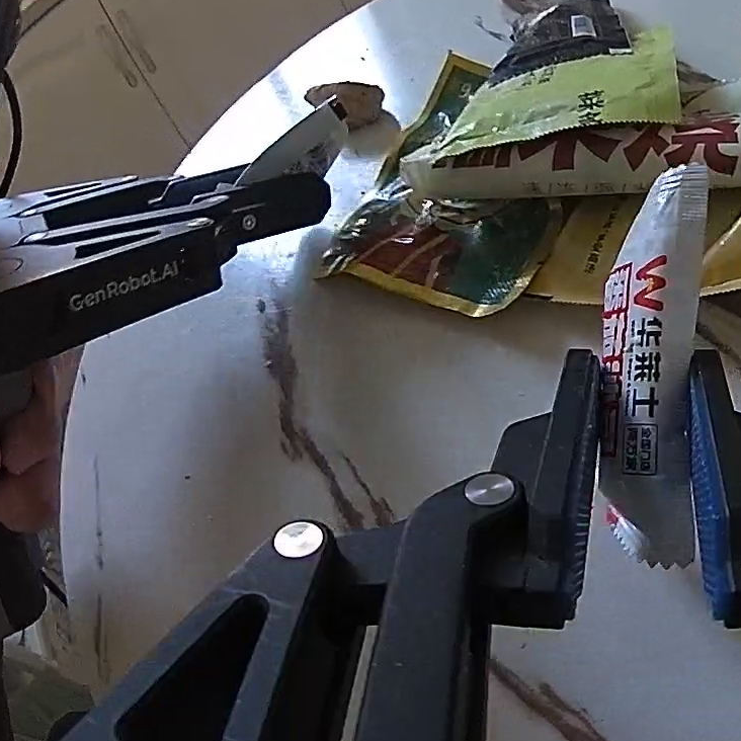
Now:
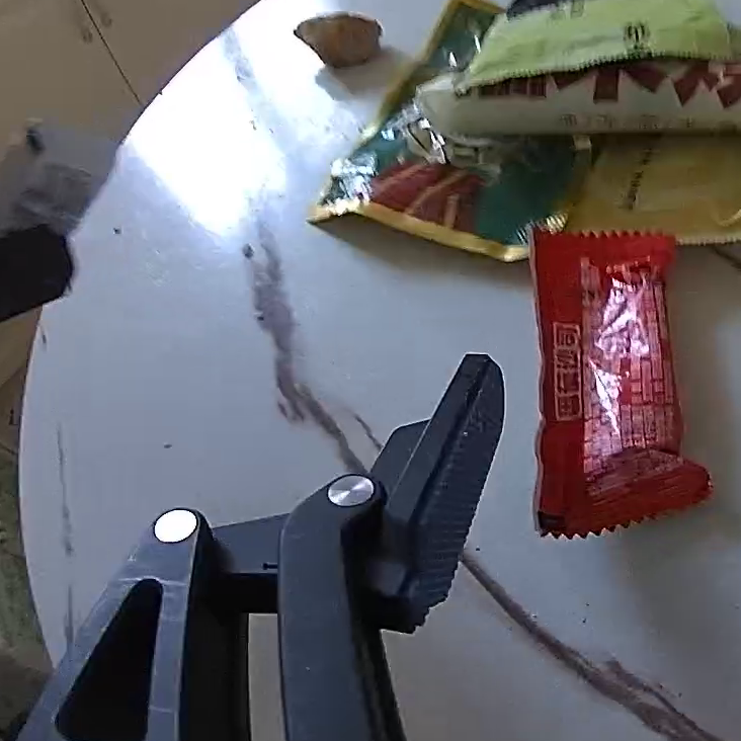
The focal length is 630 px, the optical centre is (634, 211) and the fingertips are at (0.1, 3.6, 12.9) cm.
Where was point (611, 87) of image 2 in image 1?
[568, 155]
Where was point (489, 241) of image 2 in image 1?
[464, 300]
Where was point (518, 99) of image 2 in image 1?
[486, 168]
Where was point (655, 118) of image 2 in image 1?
[610, 184]
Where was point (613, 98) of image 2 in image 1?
[570, 166]
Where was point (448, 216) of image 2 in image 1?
[430, 277]
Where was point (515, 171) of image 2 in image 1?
[492, 234]
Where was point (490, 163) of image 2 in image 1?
[472, 225]
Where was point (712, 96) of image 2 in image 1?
[660, 161]
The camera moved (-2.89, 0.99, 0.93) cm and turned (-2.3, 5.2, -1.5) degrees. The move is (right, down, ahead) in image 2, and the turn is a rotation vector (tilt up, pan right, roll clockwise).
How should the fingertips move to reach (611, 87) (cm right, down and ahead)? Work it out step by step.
In image 1: (568, 155)
Lens distortion: small
With the camera's turn undone = (568, 155) rotated by (2.3, -5.2, 1.5) degrees = (511, 126)
Shift in x = 511 - 611 = -100 px
Pixels from centre = 511 - 634 = -123 px
Depth = (focal length × move right - pixels from centre × move ahead) / shift = (630 × (-2.89) - (-123) × 0.93) / (-100) = (-1820.7 - (-114.39)) / (-100) = -1706.31 / (-100) = 17.1 cm
Right of the camera = (x - centre x) × depth / focal length = (611 - 634) × 17.1 / 630 = -0.6 cm
Down from the camera = (y - centre y) × depth / focal length = (87 - 211) × 17.1 / 630 = -3.4 cm
From the fingertips = (right, down, depth) - fingertips = (-0.6, -3.4, 17.1) - (0.1, 3.6, 12.9) = (-0.7, -7.0, 4.2) cm
Between the fingers? no
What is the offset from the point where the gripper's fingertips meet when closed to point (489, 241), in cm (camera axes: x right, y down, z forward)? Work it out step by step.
In image 1: (464, 300)
Lens distortion: small
With the camera's turn undone = (464, 300) rotated by (2.3, -5.2, 1.5) degrees = (400, 271)
Shift in x = 400 - 489 = -89 px
Pixels from centre = 400 - 634 = -234 px
Depth = (focal length × move right - pixels from centre × move ahead) / shift = (630 × (-2.89) - (-234) × 0.93) / (-89) = (-1820.7 - (-217.62)) / (-89) = -1603.08 / (-89) = 18.0 cm
Right of the camera = (x - centre x) × depth / focal length = (489 - 634) × 18.0 / 630 = -4.1 cm
Down from the camera = (y - centre y) × depth / focal length = (241 - 211) × 18.0 / 630 = 0.9 cm
From the fingertips = (right, down, depth) - fingertips = (-4.1, 0.9, 18.0) - (0.1, 3.6, 12.9) = (-4.2, -2.7, 5.1) cm
Between the fingers? no
